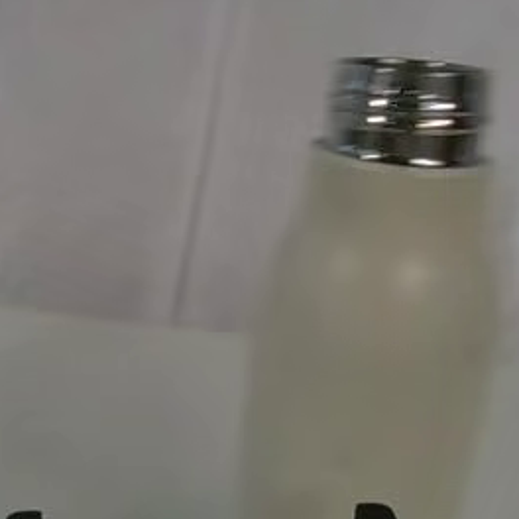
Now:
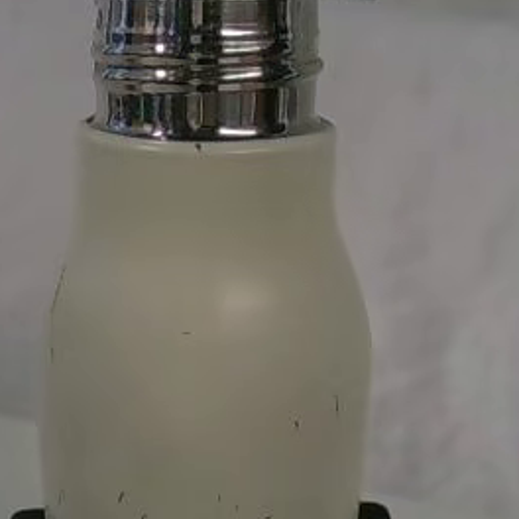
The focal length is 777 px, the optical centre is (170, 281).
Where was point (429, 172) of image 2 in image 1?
[485, 56]
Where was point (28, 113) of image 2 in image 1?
[104, 38]
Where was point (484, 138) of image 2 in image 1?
out of view
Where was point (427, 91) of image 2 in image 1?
out of view
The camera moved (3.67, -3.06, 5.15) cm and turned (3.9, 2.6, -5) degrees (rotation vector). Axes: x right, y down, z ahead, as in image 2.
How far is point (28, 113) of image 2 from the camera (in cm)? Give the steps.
Same point in image 1: (104, 38)
Lens distortion: small
With the camera's turn undone = (104, 38) rotated by (-3.9, -2.6, 5) degrees = (89, 88)
Disparity in x = 89 - 28 = 61 px
Pixels from centre = 89 - 170 = -81 px
Depth = (focal length * move right - pixels from centre * move ahead) / disparity = (777 * 3.67 - (-81) * 5.15) / 61 = (2851.59 - (-417.15)) / 61 = 3268.74 / 61 = 53.6 cm
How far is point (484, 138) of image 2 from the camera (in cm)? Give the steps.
Same point in image 1: out of view, so can't triangulate
Depth by eye ~ 50.2 cm
